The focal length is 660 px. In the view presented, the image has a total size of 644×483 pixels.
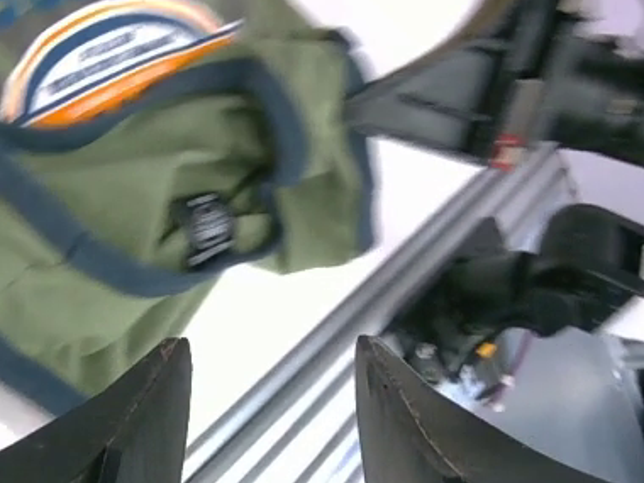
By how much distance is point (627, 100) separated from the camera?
0.38m

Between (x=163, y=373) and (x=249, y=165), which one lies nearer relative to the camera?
(x=163, y=373)

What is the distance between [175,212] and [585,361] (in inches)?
22.81

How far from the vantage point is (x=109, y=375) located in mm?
306

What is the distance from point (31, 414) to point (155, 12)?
0.709 feet

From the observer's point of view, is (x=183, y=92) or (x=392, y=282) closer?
(x=183, y=92)

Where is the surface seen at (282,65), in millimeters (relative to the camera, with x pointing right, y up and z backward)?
(-22, 93, -352)

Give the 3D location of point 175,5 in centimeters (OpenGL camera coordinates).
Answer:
(-8.0, 12.8, -35.9)

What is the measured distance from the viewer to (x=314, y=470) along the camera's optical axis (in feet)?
1.42

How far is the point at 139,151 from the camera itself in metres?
0.33

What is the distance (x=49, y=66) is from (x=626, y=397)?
0.78 m

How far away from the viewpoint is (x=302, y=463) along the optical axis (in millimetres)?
426

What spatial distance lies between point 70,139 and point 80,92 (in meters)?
0.03

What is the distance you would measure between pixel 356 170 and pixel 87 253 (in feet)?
0.54

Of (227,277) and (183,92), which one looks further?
(227,277)

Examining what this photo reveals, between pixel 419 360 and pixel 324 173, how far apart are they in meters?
0.21

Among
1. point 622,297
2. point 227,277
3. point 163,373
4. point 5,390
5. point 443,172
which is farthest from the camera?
point 443,172

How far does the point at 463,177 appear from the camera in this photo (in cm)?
63.8

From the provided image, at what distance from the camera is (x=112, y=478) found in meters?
0.08

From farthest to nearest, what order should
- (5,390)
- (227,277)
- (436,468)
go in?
(227,277) → (5,390) → (436,468)

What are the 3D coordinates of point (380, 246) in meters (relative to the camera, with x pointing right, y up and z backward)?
(0.045, -0.004, -0.525)

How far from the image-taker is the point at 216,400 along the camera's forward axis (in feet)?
1.26

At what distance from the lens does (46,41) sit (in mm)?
312
